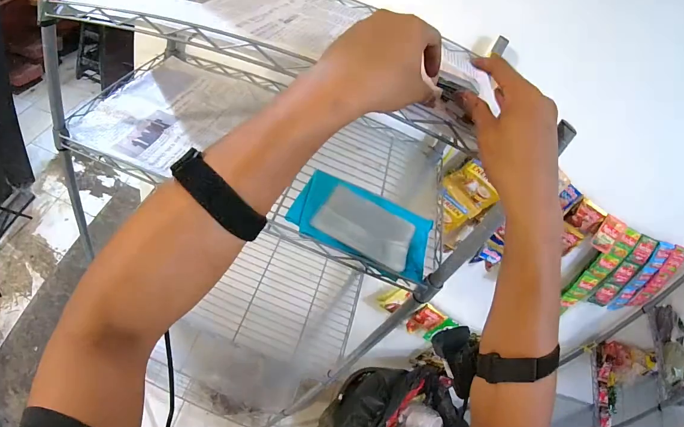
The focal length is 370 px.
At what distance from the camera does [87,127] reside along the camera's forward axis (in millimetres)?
436

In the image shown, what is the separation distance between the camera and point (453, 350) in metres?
0.35

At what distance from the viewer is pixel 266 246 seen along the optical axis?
2.888 ft

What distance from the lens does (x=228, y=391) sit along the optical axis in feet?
3.75

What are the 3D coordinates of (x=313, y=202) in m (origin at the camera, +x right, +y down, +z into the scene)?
(-0.038, -0.015, 0.483)

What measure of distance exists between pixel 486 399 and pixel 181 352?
1.00 m

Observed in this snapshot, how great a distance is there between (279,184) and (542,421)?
328 mm

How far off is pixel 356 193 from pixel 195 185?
0.32 meters

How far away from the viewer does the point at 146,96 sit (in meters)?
0.53

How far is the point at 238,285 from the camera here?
2.591 ft

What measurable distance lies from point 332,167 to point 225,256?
357 millimetres

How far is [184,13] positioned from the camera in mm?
326

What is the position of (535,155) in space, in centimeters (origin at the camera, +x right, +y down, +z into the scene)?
(14.8, -4.6, 25.1)

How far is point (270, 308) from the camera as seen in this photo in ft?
2.57

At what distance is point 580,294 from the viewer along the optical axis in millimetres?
822

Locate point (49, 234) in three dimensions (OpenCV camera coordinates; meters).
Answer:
(-1.478, 0.080, 1.439)

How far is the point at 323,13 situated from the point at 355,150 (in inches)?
9.66
